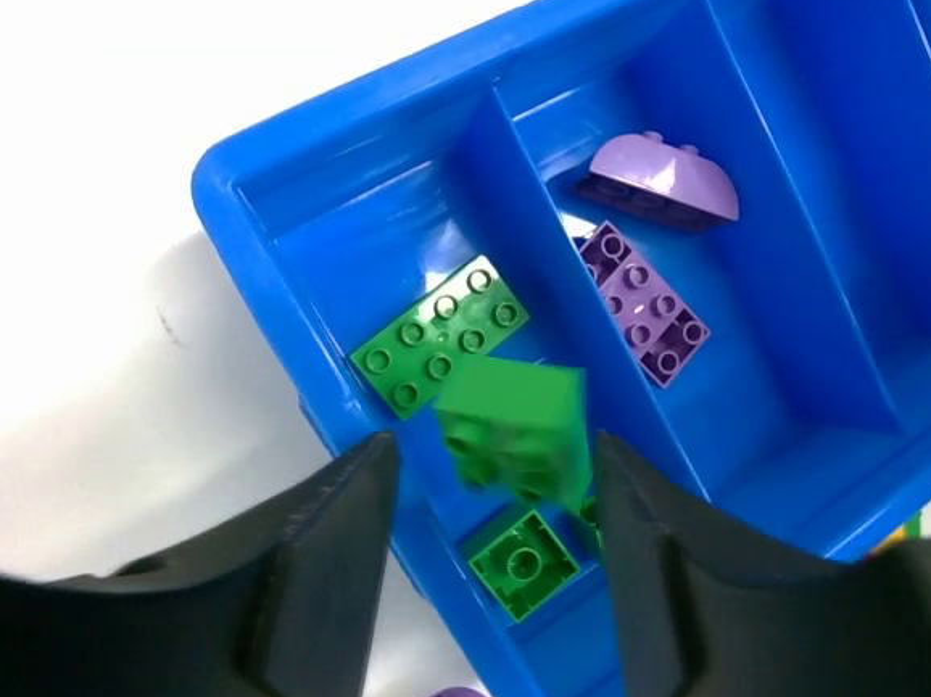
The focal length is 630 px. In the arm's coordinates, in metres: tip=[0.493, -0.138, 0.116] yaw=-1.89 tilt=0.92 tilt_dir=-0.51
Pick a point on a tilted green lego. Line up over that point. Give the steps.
Tilted green lego: at (516, 428)
Spot straight below the gripper: (492, 446)
Offset right in the picture ≈ 0.004 m
Offset up in the picture ≈ 0.004 m
Picture right, in the arm's axes = (cos(yaw), sin(yaw)) = (cos(-1.89), sin(-1.89)) = (-0.314, -0.949)
Picture up, in the arm's axes = (-sin(yaw), cos(yaw)) = (0.949, -0.314)
Move = offset right · picture right + offset up · picture up = 0.004 · (-0.314, -0.949) + 0.004 · (0.949, -0.314) = (0.003, -0.005) m
New position = tip + move = (0.493, -0.138) + (0.003, -0.005) = (0.496, -0.143) m
Distance to move = √(0.003² + (-0.005)²) = 0.006 m
Lined up before moving (within 0.02 m)? 0.006 < 0.02, so yes
